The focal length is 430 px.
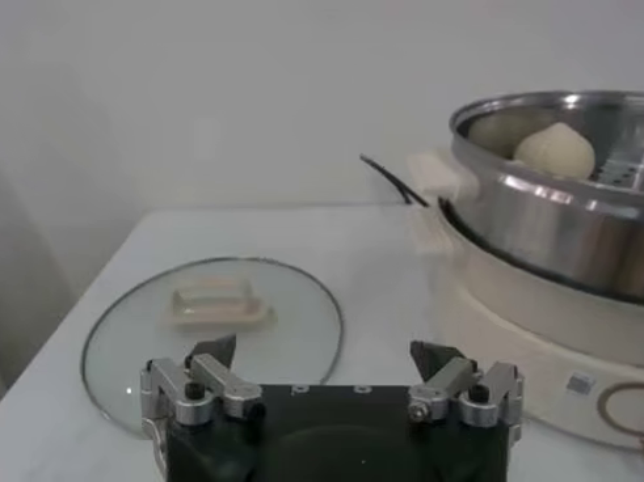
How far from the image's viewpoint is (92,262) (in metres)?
0.797

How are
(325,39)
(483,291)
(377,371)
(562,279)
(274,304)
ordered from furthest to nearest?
(325,39)
(274,304)
(377,371)
(483,291)
(562,279)

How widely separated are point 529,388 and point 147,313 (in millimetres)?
397

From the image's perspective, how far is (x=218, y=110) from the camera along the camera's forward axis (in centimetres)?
65.7

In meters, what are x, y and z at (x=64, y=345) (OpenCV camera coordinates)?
(-0.284, 0.115, 0.460)

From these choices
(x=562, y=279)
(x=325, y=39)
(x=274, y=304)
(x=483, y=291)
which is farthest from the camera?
(x=325, y=39)

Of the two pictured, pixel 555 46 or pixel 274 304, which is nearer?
pixel 274 304

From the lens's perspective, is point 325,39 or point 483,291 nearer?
point 483,291

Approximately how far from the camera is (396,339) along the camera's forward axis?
1.512ft

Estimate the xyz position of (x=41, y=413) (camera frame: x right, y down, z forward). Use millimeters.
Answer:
(-259, 159, 381)

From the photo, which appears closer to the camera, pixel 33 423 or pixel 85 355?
pixel 33 423

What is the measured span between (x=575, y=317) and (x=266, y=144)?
0.509 meters

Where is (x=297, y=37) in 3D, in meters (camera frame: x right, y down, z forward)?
(-0.036, -0.287, 0.606)

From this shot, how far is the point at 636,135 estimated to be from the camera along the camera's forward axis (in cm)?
46.5

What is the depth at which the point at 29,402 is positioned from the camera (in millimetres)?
393

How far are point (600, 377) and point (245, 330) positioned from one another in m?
0.320

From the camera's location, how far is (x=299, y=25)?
59.8cm

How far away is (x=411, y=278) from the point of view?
1.825 ft

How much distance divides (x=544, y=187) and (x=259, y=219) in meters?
0.488

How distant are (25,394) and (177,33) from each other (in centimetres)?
49.5

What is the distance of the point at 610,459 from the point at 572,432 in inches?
1.11

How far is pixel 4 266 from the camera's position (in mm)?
803

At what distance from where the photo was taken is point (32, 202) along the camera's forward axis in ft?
2.404
